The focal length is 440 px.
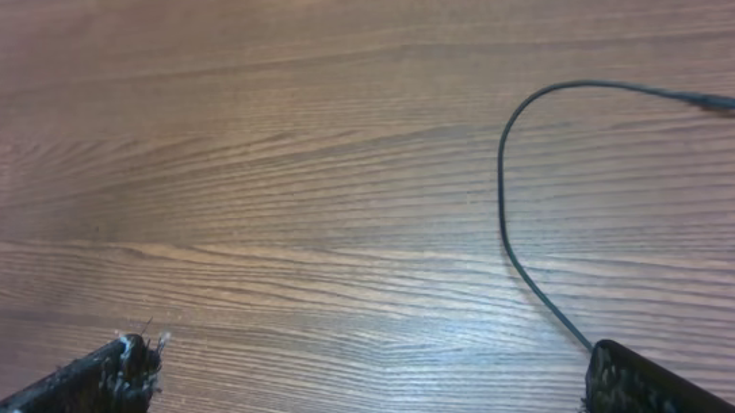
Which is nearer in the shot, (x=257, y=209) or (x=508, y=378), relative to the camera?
(x=508, y=378)

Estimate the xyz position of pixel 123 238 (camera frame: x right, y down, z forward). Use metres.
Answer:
(-0.245, 0.033, 0.446)

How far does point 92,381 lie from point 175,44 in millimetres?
557

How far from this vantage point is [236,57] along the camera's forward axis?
50.8 cm

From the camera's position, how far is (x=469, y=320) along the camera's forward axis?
33.4 centimetres

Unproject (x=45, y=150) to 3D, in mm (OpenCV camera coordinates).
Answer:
(-384, -66, 527)

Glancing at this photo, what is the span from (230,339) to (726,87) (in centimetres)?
46.4

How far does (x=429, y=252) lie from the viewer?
0.36 metres

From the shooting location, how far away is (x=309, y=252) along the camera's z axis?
1.276 feet

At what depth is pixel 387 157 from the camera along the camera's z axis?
0.41 meters

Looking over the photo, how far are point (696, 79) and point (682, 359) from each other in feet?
0.76

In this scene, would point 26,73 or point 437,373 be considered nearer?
point 437,373

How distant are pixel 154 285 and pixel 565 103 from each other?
0.41 metres

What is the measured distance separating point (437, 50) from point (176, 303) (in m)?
0.35

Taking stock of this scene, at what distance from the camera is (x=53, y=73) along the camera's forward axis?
1.909 ft

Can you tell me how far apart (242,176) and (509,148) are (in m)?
0.26

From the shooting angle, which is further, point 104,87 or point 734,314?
point 104,87

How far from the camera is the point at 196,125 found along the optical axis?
0.48 meters

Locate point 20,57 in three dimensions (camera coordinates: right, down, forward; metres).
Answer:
(-0.484, -0.208, 0.615)

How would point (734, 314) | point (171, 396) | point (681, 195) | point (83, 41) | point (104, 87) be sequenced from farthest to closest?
point (83, 41) → point (104, 87) → point (171, 396) → point (681, 195) → point (734, 314)

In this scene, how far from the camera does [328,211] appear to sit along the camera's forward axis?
400 millimetres

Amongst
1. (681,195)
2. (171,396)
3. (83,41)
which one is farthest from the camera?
(83,41)

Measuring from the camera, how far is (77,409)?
0.07 m
